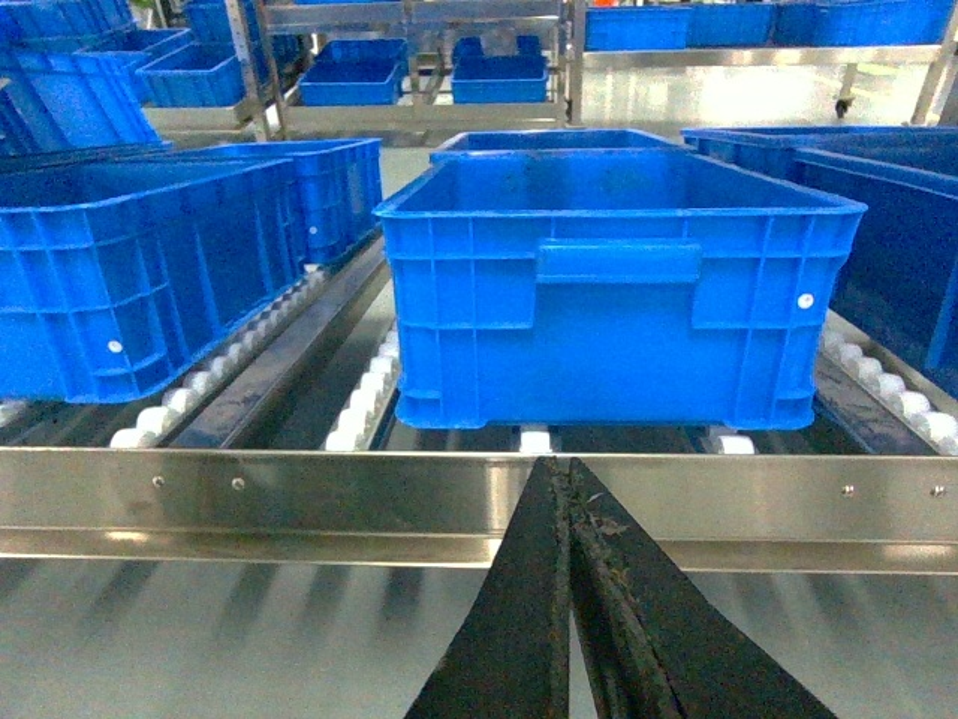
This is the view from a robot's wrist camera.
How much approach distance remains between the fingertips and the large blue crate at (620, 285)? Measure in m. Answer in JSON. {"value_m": 0.299}
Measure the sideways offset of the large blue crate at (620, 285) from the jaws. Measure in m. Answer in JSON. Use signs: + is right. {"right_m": 0.072}
